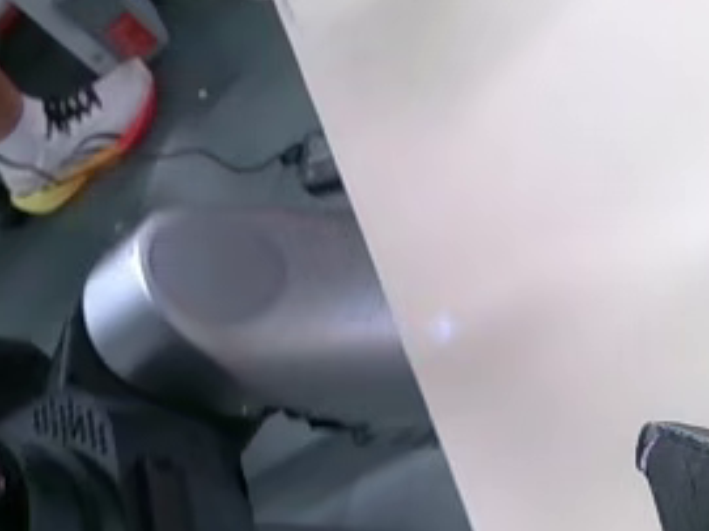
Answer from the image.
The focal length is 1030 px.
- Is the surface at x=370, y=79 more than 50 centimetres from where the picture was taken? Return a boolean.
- False
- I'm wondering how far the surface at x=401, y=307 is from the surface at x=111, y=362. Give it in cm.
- 20.7 centimetres.
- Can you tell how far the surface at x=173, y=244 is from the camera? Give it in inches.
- 15.3 inches.
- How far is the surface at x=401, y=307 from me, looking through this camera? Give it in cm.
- 19.5 centimetres.
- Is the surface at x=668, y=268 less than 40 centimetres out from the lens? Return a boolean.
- True
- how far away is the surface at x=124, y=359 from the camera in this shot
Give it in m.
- 0.374 metres.
